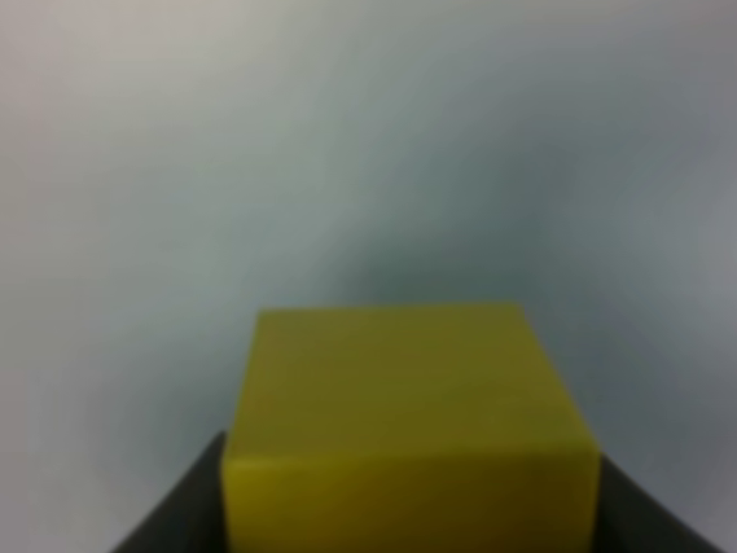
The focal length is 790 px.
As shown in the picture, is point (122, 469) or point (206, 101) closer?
point (122, 469)

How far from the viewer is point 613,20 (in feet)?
0.583

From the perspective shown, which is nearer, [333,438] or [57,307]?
[333,438]

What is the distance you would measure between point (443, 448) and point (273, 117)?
10.9 centimetres

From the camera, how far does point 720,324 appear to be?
0.198 metres

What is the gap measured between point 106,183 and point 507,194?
9.2 cm

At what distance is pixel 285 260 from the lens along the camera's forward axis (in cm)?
18.5

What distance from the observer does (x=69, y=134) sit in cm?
17.3

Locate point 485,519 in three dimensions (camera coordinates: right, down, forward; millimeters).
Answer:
(13, 28, 90)

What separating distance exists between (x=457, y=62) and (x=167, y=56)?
6.4 centimetres

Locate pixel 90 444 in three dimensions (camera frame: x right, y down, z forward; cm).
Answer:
(-6.7, 4.0, 19.1)

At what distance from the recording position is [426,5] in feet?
0.570

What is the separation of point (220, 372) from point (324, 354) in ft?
0.292

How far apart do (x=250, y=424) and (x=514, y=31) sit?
121 millimetres

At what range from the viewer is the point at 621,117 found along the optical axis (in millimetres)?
184

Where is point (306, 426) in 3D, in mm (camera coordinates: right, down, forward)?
(-7, 17, 91)

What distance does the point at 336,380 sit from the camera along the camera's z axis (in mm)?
100

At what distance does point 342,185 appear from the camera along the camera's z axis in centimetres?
18.1

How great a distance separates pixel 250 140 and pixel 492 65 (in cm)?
5.7

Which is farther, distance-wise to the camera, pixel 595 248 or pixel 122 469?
pixel 595 248

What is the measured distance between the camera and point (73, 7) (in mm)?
168
